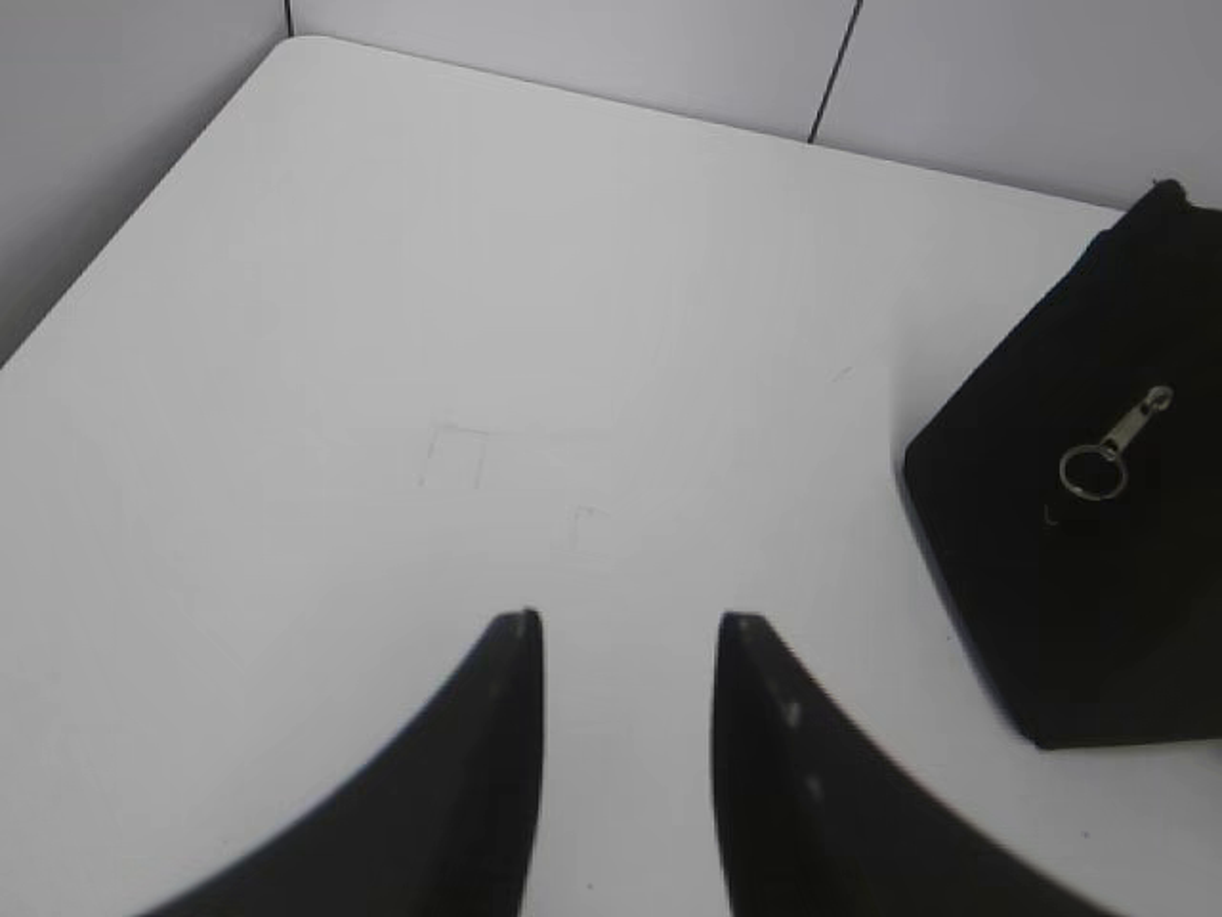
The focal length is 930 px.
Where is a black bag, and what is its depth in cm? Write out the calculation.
Position in the image: (1079, 554)
Endpoints: (1063, 279), (1063, 746)
Size in the image = 746 - 279 = 467 px
True size: about 19.1 cm
Distance = focal length * true size / size in the image = 930 * 19.1 / 467 = 38.0 cm
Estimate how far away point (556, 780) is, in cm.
36.1
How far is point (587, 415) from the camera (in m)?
0.49
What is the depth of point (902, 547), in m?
0.46
